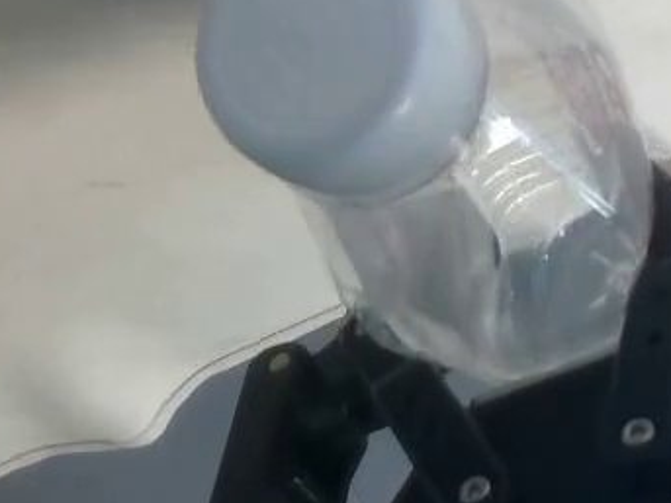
Prompt: More than 0.1 m between the camera and the point at (143, 208)?
Response: yes

Prompt: What is the depth value of the point at (36, 329) in meters? Leave out the unit.
Response: 0.408

Prompt: Of the point at (47, 228) and the point at (288, 316), which lies nearer to the camera?
Response: point at (47, 228)

Prompt: Determine the distance from the point at (288, 316) to the point at (143, 208). Give it in meters. Leave out the unit.
Response: 0.199

